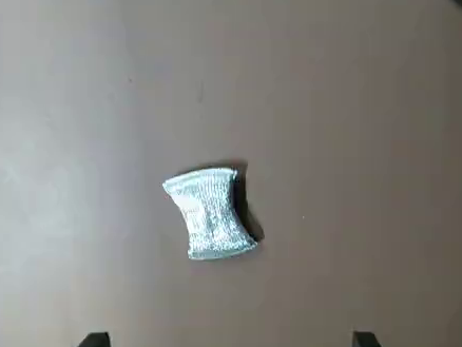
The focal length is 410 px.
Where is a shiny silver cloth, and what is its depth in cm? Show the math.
Position in the image: (200, 193)
Opposite edges: (197, 171), (221, 257)
Span in the image = sqrt((221 - 197)**2 + (257 - 171)**2) = 89 px
True span ~ 11.8 cm
Depth = focal length * true span / span in the image = 410 * 11.8 / 89 = 54.4 cm
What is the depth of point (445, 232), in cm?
52.6
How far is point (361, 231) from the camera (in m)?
0.53
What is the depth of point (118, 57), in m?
0.47
